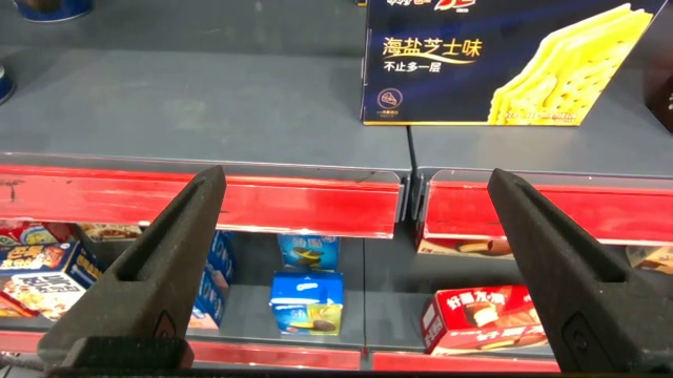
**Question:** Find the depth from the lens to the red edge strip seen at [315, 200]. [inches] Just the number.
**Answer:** 8.8

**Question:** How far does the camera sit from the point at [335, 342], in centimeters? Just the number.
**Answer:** 52.7

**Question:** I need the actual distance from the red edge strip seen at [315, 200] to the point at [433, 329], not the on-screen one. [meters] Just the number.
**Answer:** 0.360

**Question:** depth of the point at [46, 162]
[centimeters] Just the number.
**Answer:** 23.0

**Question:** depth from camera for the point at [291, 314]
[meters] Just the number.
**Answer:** 0.469

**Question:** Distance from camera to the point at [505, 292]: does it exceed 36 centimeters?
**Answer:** Yes

